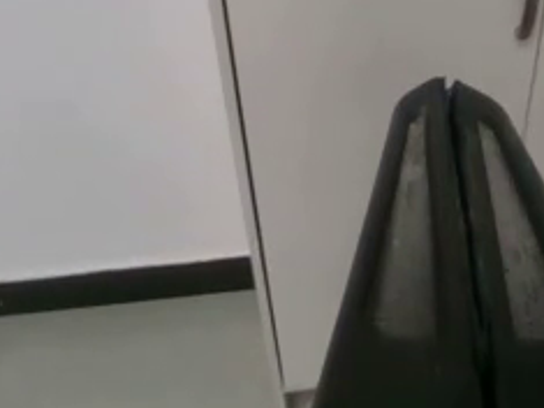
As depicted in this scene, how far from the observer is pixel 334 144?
590 mm

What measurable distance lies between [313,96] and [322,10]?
0.237 feet

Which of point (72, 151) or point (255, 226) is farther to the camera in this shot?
point (72, 151)

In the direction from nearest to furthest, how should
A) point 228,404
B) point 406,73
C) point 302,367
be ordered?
point 406,73, point 302,367, point 228,404

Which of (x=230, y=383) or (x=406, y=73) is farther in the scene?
(x=230, y=383)

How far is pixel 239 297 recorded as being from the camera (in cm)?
110.3

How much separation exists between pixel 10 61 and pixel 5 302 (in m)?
0.391

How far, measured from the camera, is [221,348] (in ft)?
3.480

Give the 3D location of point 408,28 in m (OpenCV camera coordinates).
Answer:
(0.096, -0.122, 0.520)

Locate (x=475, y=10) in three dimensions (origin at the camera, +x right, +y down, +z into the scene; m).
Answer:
(0.143, -0.135, 0.513)

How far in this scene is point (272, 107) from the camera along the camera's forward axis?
556mm

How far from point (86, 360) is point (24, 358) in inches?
3.27

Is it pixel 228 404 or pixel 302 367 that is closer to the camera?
pixel 302 367

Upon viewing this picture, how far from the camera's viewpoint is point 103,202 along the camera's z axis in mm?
996

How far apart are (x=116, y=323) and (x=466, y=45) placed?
28.34 inches

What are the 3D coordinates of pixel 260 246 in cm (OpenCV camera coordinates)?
(-0.7, 3.6, 66.2)

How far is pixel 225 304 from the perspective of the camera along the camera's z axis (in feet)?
3.619

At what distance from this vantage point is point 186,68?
856 millimetres

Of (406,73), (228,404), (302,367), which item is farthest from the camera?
(228,404)

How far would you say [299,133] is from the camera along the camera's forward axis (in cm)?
57.8

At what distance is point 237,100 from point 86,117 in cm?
40.0

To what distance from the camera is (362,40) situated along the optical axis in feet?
1.715

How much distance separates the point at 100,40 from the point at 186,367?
0.450m
